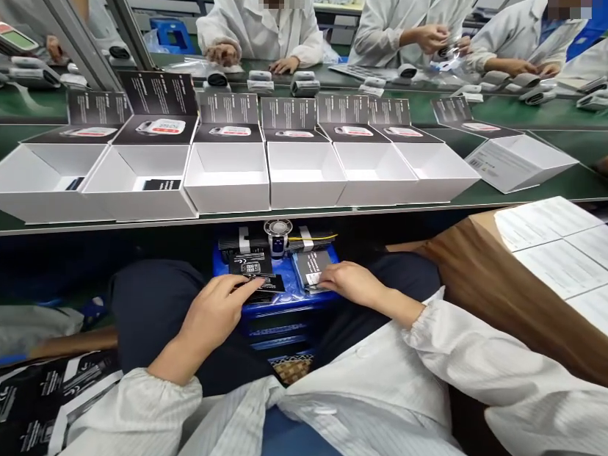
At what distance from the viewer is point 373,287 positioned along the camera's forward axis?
0.385 metres

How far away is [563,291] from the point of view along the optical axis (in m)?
0.326

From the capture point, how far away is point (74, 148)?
1.172ft

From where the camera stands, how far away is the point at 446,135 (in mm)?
1263

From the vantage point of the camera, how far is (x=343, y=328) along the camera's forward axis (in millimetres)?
461

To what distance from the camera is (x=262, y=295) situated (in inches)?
18.48

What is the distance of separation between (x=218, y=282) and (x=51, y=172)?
1.202ft

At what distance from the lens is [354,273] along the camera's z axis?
407mm

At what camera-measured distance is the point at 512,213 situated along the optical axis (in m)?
0.417

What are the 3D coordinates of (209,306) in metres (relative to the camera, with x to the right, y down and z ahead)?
(-0.127, 0.138, 0.307)

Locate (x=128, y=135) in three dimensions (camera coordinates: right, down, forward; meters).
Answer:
(-0.273, -0.190, 0.329)

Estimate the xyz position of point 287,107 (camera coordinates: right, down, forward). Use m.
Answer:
(-0.035, -0.334, 0.458)

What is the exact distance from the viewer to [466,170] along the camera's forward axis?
40.7 centimetres

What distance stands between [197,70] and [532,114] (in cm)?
128.6
